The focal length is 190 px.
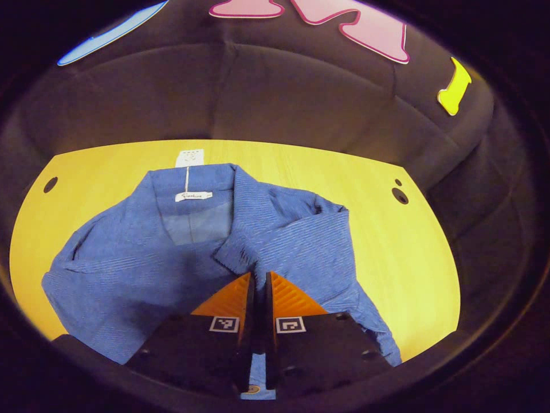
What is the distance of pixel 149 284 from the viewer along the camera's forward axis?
0.15m

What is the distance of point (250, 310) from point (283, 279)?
4.6 centimetres

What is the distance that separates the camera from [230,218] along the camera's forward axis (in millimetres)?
235

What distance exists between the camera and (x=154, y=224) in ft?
0.66

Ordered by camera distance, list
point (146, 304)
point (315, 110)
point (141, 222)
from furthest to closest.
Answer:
point (315, 110)
point (141, 222)
point (146, 304)

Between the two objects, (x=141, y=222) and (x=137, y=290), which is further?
(x=141, y=222)

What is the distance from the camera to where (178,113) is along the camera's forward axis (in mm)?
274

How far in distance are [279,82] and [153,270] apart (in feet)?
1.18

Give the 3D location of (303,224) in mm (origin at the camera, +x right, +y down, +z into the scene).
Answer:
(36, 25, 227)

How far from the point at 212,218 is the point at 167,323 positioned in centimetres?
18.2

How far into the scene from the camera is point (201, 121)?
305 millimetres

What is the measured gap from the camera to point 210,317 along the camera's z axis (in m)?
0.07

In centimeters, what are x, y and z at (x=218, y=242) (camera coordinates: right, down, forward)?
(-6.7, 4.8, 20.7)

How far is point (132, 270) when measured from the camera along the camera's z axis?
5.88 inches

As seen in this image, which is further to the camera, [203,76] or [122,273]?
[203,76]

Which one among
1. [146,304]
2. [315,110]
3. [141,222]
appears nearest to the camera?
[146,304]

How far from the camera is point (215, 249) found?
0.654ft

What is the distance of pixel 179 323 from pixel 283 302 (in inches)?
2.43

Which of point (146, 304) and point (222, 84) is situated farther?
point (222, 84)

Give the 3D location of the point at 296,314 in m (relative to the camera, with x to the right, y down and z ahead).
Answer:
(0.013, 0.065, 0.082)

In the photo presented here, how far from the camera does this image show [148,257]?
0.17 metres

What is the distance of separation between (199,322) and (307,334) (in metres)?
0.05

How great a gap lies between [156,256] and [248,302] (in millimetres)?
142
